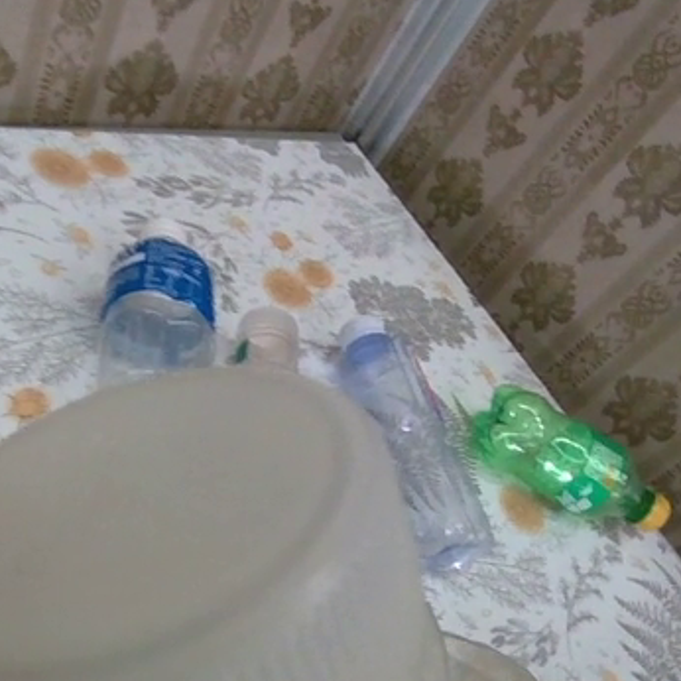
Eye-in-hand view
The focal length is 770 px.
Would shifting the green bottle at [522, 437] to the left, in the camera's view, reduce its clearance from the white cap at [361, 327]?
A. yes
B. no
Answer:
A
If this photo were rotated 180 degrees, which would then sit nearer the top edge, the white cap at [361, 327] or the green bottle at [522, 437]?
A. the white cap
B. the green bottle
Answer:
B
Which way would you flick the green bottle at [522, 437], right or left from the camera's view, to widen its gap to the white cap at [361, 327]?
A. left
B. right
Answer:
B
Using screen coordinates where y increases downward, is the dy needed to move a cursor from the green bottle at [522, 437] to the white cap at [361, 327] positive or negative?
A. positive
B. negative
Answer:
B
